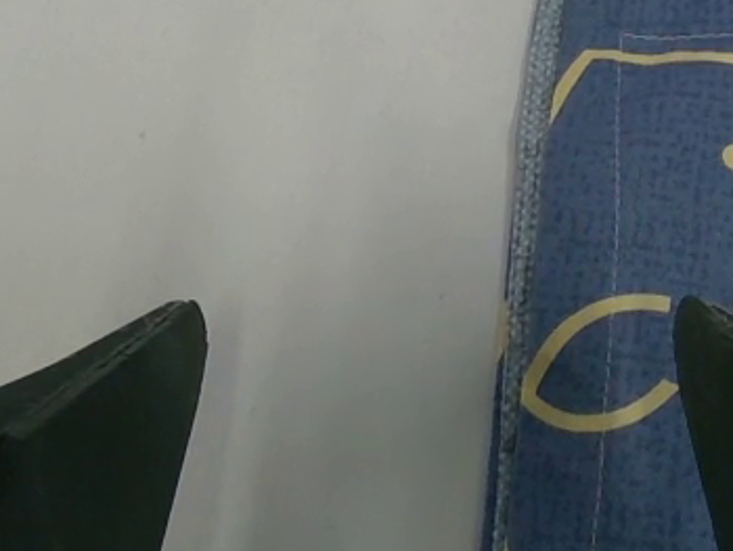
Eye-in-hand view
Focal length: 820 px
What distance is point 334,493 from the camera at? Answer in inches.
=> Around 6.8 inches.
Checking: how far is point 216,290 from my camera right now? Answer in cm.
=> 19.0 centimeters or so.
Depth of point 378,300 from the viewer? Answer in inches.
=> I'd estimate 7.3 inches.
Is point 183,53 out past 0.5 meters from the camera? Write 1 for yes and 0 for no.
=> 0
